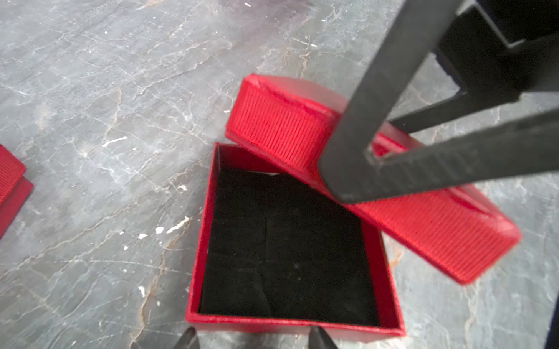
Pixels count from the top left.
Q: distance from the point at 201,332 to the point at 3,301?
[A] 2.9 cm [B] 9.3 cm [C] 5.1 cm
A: [B] 9.3 cm
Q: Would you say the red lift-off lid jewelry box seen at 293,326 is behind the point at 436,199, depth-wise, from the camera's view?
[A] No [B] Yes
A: [B] Yes
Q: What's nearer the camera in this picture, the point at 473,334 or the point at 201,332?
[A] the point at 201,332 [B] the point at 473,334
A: [A] the point at 201,332
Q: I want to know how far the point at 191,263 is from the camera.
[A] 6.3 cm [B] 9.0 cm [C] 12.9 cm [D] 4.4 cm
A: [C] 12.9 cm
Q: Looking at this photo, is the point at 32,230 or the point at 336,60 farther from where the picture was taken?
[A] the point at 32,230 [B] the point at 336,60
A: [B] the point at 336,60
